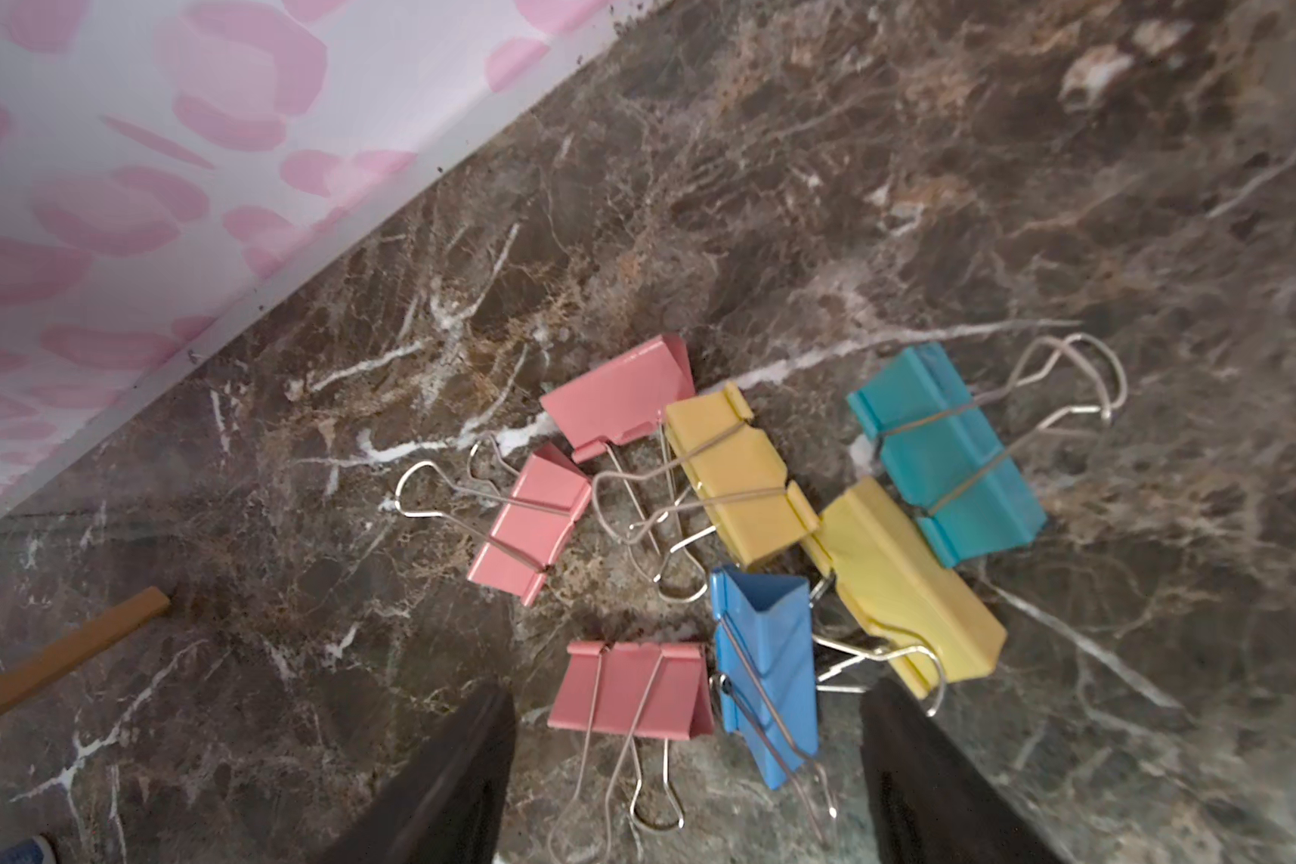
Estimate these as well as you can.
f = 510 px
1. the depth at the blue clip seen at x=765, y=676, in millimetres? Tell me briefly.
From the viewpoint of this photo, the blue clip seen at x=765, y=676 is 133 millimetres away.
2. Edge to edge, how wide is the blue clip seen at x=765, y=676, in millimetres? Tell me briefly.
To grasp the blue clip seen at x=765, y=676, the gripper must open about 28 millimetres.
